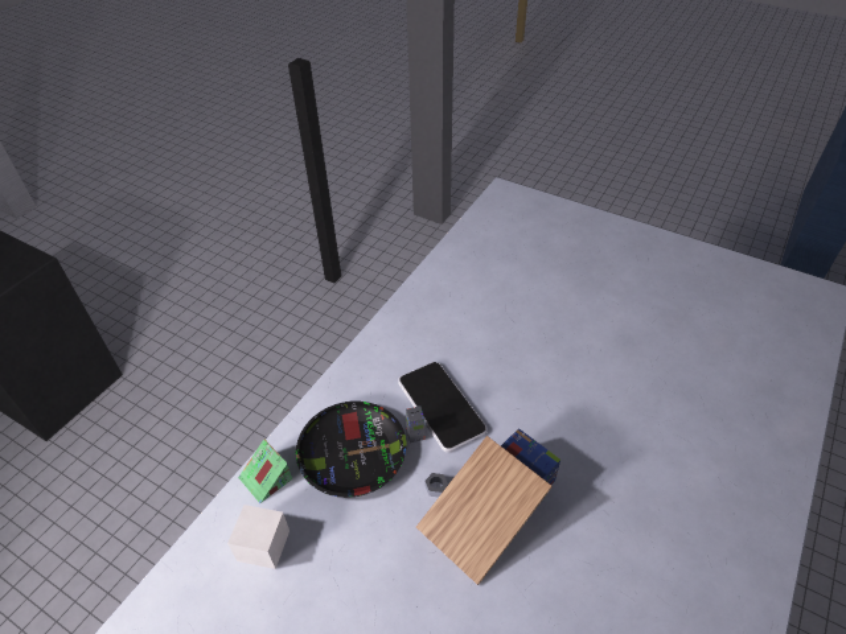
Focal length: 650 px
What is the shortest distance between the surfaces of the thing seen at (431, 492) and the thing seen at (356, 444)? about 1.4 inches
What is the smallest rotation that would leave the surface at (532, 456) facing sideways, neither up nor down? about 90 deg
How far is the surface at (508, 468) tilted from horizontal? about 25 deg
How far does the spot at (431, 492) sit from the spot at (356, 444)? about 5.0 inches
